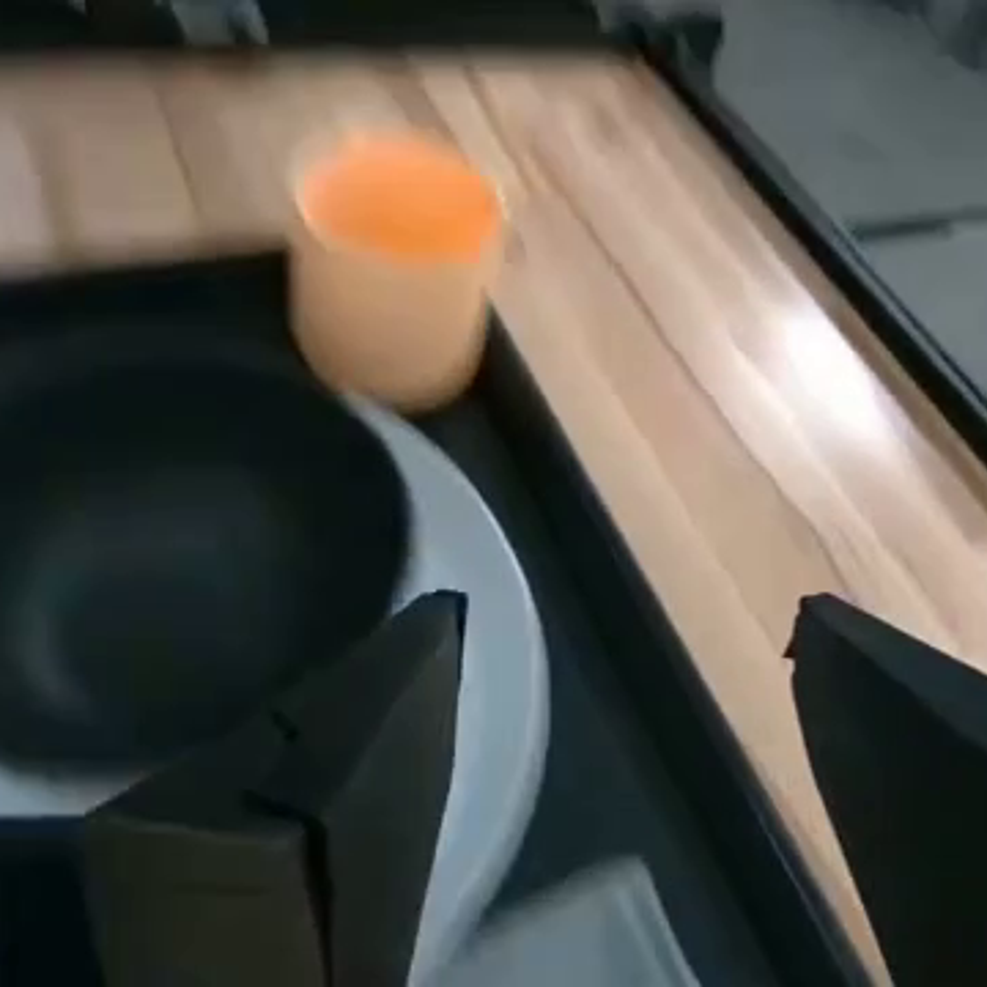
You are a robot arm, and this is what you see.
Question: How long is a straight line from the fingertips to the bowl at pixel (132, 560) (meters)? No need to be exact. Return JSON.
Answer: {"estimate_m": 0.28}

